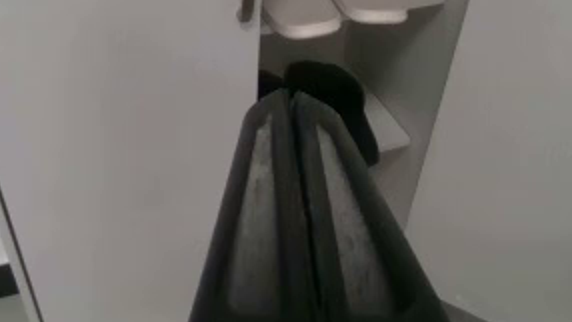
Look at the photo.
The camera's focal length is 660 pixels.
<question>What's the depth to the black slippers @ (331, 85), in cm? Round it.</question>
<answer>86 cm</answer>
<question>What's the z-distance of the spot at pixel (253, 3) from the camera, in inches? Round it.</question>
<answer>21 in</answer>
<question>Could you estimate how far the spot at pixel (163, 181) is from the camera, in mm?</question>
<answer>616 mm</answer>
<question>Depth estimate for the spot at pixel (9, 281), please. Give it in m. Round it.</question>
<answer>1.00 m</answer>
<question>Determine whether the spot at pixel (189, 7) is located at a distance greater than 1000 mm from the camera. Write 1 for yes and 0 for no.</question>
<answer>0</answer>
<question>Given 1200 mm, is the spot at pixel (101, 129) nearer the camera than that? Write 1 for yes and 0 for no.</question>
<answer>1</answer>
